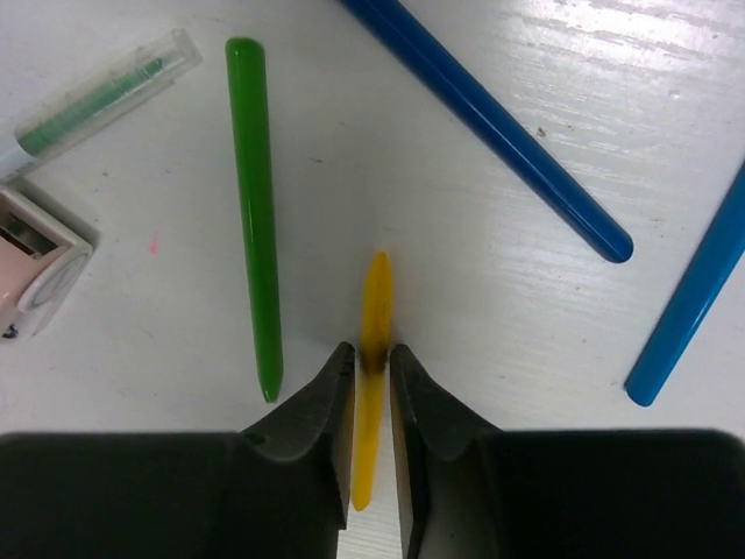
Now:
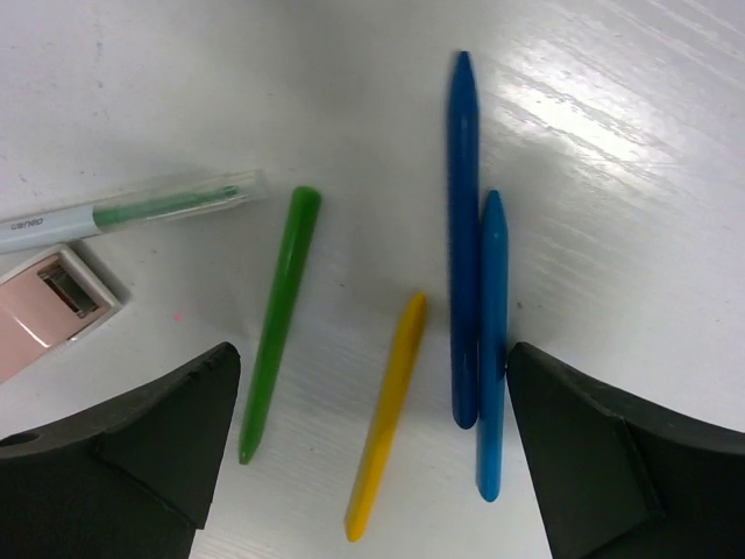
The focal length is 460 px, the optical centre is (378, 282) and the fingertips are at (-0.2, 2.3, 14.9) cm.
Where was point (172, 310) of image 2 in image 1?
[148, 240]
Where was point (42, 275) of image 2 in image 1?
out of view
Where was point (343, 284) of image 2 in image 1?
[320, 160]
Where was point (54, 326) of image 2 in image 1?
[10, 274]
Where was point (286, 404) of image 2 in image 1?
[298, 332]
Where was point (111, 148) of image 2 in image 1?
[16, 53]
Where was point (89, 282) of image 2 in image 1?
[45, 224]
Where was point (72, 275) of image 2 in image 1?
[26, 220]
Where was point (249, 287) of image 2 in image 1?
[217, 188]
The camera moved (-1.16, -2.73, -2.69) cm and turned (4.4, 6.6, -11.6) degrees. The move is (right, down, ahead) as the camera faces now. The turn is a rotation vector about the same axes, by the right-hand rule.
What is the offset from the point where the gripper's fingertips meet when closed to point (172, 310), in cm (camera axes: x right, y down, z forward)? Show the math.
Same point in image 1: (148, 240)
Lens distortion: small
Corrected for the turn = (148, 240) rotated by (-4.4, -6.6, 11.6) degrees = (91, 220)
Disparity in y = 220 - 310 = -90 px
Pixels from centre = 220 - 282 = -62 px
Depth = (focal length * move down - pixels from centre * move ahead) / disparity = (460 * (-2.73) - (-62) * (-2.69)) / (-90) = (-1255.8 - 166.78) / (-90) = -1422.58 / (-90) = 15.8 cm
Right of the camera = (x - centre x) * depth / focal length = (172 - 378) * 15.8 / 460 = -7.1 cm
Down from the camera = (y - centre y) * depth / focal length = (310 - 282) * 15.8 / 460 = 1.0 cm
From the fingertips = (right, down, depth) - fingertips = (-7.1, 1.0, 15.8) - (-0.2, 2.3, 14.9) = (-6.9, -1.3, 0.9) cm
Is that point where the fingertips would close? no
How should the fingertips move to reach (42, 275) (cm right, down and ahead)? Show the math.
Same point in image 1: out of view, so can't triangulate
Estimated depth: about 13.1 cm
Right of the camera = (x - centre x) * depth / focal length = (42 - 378) * 13.1 / 460 = -9.6 cm
Down from the camera = (y - centre y) * depth / focal length = (275 - 282) * 13.1 / 460 = -0.2 cm
From the fingertips = (right, down, depth) - fingertips = (-9.6, -0.2, 13.1) - (-0.2, 2.3, 14.9) = (-9.4, -2.5, -1.8) cm
Is that point where the fingertips would close? no
